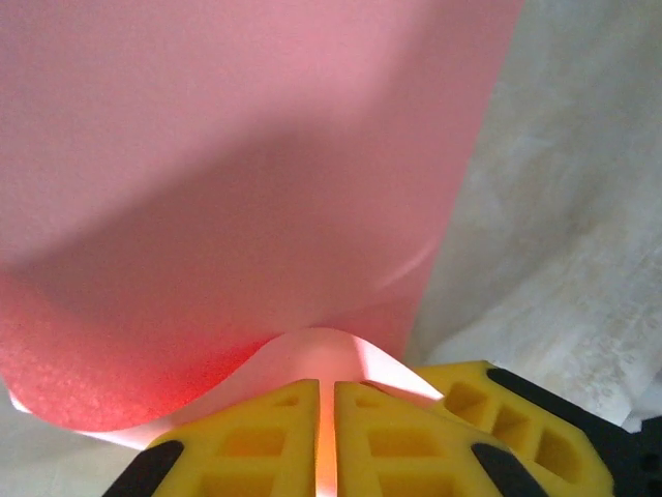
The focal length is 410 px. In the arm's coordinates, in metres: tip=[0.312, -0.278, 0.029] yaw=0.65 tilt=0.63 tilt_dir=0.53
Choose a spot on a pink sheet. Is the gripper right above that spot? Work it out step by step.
Pink sheet: at (231, 175)
Where the gripper would land: (294, 363)
Error right in the picture ~ -0.011 m
Error up in the picture ~ 0.053 m
Picture right, in the arm's axes = (cos(yaw), sin(yaw)) = (cos(0.65), sin(0.65)) = (0.796, 0.605)
Picture up, in the arm's axes = (-sin(yaw), cos(yaw)) = (-0.605, 0.796)
Move = error right * picture right + error up * picture up = -0.011 * (0.796, 0.605) + 0.053 * (-0.605, 0.796) = (-0.041, 0.036) m
Target = tip + move = (0.312, -0.278) + (-0.041, 0.036) = (0.271, -0.242) m
Length of the move = sqrt((-0.041)**2 + 0.036**2) = 0.055 m
Lined up (within 0.02 m)? 0.055 >= 0.02, so no
